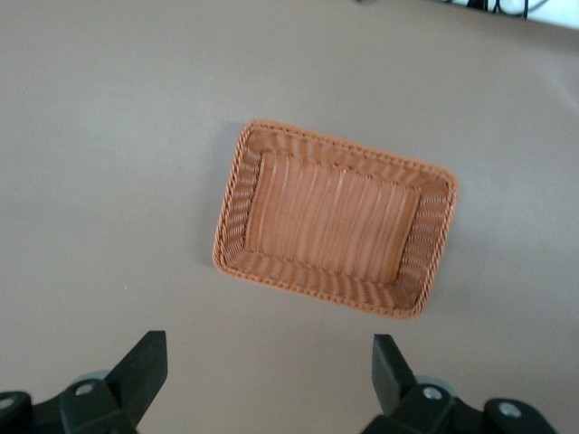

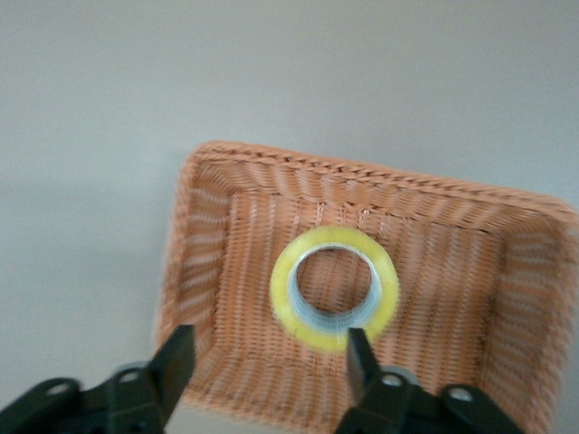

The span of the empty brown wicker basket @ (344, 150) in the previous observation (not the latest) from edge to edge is 24 cm.
